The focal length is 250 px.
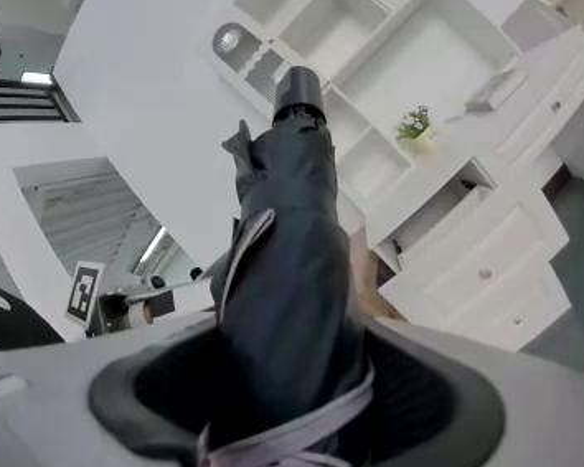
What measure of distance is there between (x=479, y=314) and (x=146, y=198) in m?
2.040

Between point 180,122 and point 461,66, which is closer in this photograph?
point 461,66

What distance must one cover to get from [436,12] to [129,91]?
2093 millimetres

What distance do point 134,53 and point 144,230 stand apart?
3.013 metres

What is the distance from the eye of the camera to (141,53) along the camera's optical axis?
136.0cm

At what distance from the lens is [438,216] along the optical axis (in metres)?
1.019

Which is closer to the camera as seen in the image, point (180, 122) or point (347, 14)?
point (347, 14)

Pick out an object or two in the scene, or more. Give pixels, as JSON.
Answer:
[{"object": "umbrella", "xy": [287, 253]}]

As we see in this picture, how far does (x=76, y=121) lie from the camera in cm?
174.4

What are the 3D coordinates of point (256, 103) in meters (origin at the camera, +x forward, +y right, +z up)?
(1.027, -0.164, 0.590)

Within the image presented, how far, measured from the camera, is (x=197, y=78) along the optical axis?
4.362 feet

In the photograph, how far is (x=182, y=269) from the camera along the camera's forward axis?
4400 millimetres

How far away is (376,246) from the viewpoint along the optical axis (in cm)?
76.3

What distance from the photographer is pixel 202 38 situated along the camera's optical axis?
3.207 ft

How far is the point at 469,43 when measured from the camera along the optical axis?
2.876 ft

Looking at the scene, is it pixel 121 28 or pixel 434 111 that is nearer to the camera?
pixel 434 111

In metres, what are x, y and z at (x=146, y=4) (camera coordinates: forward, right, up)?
(1.213, -1.111, 1.653)

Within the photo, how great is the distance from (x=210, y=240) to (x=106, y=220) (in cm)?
219.4
